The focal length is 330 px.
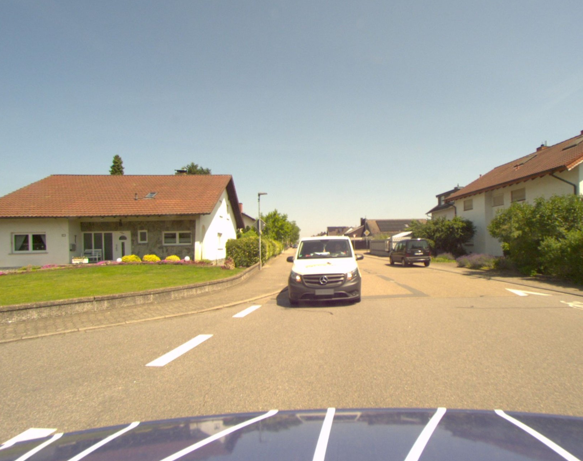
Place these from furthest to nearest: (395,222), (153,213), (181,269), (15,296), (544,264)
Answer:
(395,222), (153,213), (181,269), (15,296), (544,264)

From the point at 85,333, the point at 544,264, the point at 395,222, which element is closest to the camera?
the point at 85,333

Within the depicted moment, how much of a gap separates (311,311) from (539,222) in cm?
1071

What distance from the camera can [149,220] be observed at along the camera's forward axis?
24.1m

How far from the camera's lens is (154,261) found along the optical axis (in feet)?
70.4

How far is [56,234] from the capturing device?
22895 mm

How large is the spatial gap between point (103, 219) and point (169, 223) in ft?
12.5

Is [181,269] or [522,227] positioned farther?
[181,269]

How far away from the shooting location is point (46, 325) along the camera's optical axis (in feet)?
25.1

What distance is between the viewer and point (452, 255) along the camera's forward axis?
2456 centimetres

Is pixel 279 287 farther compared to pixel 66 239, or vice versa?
pixel 66 239

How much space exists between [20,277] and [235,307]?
1429cm

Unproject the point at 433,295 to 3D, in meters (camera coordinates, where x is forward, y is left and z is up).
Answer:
(9.70, -4.49, -2.04)

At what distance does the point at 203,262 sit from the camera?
21616 mm

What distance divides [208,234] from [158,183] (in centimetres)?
716

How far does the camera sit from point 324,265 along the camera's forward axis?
8453 millimetres

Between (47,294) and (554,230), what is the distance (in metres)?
19.2

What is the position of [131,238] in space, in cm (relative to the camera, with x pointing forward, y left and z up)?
(2419, 1085, -63)

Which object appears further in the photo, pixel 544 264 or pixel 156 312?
pixel 544 264

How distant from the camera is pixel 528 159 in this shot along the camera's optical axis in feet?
74.5

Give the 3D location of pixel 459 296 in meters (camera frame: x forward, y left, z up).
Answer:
(9.41, -5.21, -2.02)

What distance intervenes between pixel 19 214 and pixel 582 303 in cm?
2844

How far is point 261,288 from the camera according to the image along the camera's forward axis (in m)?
13.1
